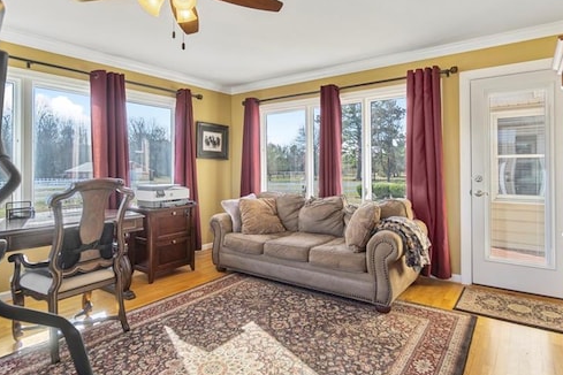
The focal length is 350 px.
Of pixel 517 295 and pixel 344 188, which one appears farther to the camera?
pixel 344 188

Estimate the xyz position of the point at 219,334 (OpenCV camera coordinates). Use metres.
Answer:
(-0.43, 1.02, 2.47)

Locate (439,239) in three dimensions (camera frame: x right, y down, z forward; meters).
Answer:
(1.59, 0.52, 3.42)

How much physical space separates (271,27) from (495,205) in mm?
2690

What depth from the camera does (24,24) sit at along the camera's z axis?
3.00 m

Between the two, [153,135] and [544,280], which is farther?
[153,135]

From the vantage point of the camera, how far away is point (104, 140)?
12.1 ft

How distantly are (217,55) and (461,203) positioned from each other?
3.02 m

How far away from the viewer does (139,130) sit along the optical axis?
4321mm

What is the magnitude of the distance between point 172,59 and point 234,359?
3.24m

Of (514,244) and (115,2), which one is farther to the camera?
(514,244)

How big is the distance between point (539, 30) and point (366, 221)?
2285 mm

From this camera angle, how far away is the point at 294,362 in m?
2.09

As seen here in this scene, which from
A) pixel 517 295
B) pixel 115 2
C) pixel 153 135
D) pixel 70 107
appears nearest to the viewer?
pixel 115 2

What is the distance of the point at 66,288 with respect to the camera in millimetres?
2295

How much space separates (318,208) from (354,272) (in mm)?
996

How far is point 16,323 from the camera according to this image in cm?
244

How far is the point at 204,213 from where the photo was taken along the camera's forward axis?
5023mm

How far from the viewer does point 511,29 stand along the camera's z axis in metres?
3.00

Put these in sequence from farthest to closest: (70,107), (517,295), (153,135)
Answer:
(153,135) → (70,107) → (517,295)

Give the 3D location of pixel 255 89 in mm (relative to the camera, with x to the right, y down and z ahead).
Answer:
(-378, -1438, 5026)

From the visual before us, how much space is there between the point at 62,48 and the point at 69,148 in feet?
3.27

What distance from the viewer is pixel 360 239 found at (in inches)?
115
